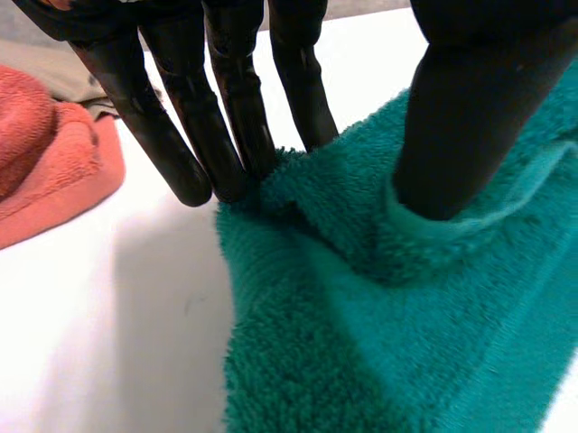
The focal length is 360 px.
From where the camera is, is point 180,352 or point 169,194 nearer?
point 180,352

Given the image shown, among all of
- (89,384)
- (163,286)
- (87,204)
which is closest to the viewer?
(89,384)

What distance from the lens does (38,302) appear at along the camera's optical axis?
158 mm

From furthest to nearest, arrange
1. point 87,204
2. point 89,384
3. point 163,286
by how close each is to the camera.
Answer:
1. point 87,204
2. point 163,286
3. point 89,384

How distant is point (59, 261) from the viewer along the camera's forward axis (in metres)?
0.174

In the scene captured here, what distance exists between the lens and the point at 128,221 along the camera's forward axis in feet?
0.637

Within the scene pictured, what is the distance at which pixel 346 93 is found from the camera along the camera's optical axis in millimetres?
322

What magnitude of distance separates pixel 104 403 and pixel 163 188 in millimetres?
122

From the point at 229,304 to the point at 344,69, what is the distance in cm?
30.1

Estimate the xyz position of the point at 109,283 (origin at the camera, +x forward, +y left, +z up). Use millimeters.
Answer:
(165, 84, -30)

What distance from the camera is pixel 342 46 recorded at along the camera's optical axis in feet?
1.401

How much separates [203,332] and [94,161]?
0.131 metres

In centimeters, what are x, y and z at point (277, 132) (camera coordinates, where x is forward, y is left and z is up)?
(26.1, 0.9, 6.5)

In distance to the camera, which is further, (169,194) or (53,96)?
(53,96)

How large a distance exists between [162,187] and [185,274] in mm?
71

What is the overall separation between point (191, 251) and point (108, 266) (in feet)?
0.130

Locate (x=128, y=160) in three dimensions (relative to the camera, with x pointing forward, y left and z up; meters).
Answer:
(0.238, 0.109, 0.040)

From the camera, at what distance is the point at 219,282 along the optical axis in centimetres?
16.7

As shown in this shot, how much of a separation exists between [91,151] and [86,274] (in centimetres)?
8.9

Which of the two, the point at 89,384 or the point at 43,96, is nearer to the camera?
the point at 89,384

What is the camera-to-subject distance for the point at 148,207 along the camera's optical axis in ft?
0.665

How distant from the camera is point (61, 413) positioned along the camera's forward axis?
13.0 cm

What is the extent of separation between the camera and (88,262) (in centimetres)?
17.4
